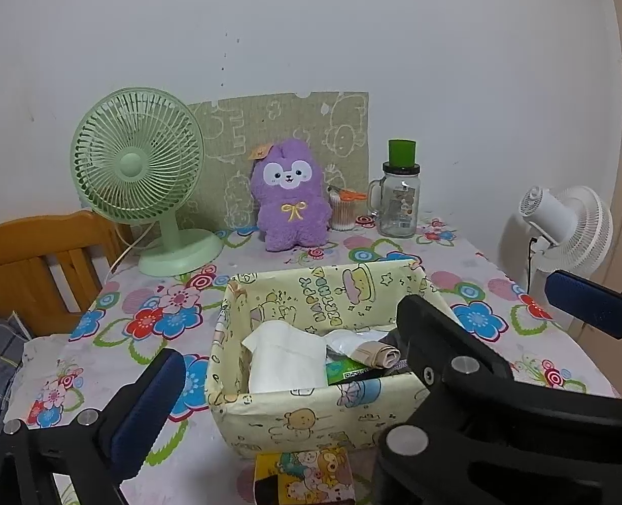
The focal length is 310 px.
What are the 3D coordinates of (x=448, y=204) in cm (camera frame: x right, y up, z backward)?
(34.9, 12.5, -73.2)

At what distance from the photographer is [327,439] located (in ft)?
0.658

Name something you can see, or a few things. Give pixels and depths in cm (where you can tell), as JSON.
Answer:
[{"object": "folded white cloth", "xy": [287, 360], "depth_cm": 25.4}, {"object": "pale yellow cartoon-print fabric box", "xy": [308, 421], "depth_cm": 18.2}, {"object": "wooden headboard", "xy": [29, 264]}, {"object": "green packet", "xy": [343, 370], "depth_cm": 27.2}, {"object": "small cartoon-print pack", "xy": [303, 482], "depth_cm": 18.3}, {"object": "cotton-swab pot", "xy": [342, 208], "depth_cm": 61.0}]

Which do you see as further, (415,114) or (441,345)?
(415,114)

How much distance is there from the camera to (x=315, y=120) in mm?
607

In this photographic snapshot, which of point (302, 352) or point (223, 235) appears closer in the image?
point (302, 352)

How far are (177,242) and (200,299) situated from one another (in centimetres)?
16.7

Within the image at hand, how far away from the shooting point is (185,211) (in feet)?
2.124

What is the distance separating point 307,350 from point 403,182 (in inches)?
15.28

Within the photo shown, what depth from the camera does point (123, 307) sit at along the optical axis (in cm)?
42.4

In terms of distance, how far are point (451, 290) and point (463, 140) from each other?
1.451 feet

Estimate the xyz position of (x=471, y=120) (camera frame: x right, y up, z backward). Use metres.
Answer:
(0.390, 0.326, -0.643)

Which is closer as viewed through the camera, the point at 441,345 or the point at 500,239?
the point at 441,345

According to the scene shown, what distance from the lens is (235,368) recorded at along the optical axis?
0.235 meters

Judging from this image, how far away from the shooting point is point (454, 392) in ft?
0.188

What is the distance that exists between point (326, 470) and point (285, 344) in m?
0.117

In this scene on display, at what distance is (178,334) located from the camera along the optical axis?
370 mm

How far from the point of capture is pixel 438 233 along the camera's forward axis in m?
0.602
